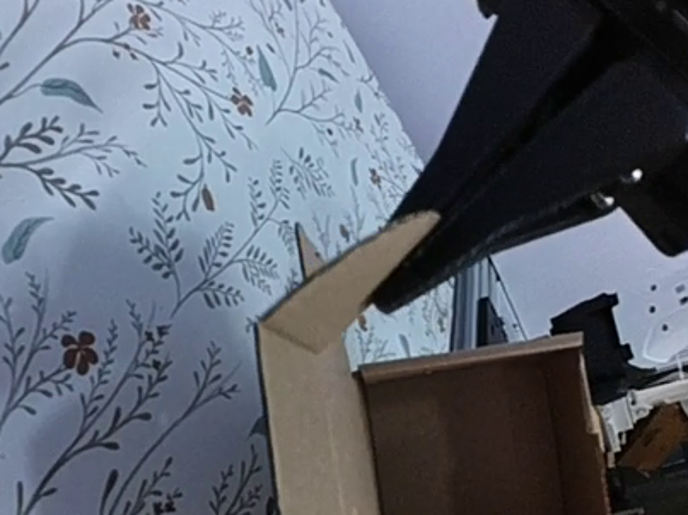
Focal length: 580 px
Question: If you stretched a string from the spot at (154, 174) straight to the spot at (210, 77), how long would it be?
Answer: 85 mm

Question: distance from the spot at (166, 362) to the spot at (142, 403)?
Answer: 20 mm

Question: Can you tell me whether the spot at (236, 215) or the spot at (166, 362) is closer to the camera?
Answer: the spot at (166, 362)

